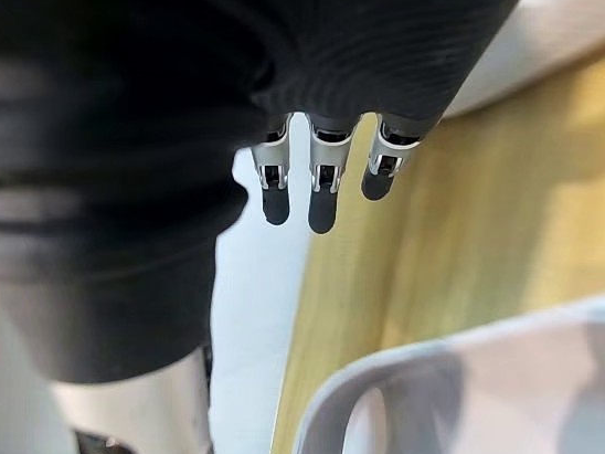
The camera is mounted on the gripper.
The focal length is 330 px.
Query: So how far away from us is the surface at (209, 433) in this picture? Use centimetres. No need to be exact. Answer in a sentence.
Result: The surface at (209, 433) has a depth from the camera of 7 cm.
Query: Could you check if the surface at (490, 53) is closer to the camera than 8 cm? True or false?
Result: false
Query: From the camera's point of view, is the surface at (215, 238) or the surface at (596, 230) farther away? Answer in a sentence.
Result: When the surface at (596, 230) and the surface at (215, 238) are compared by camera distance, the farther is the surface at (596, 230).
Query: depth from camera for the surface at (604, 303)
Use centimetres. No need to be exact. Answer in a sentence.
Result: The z-distance from the camera to the surface at (604, 303) is 9 cm.
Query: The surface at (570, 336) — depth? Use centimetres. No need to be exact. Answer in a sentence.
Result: Along the camera's viewing axis, the surface at (570, 336) is 10 cm out.
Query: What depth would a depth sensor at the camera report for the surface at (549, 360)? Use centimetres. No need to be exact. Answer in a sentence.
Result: The image puts the surface at (549, 360) at a depth of 10 cm.
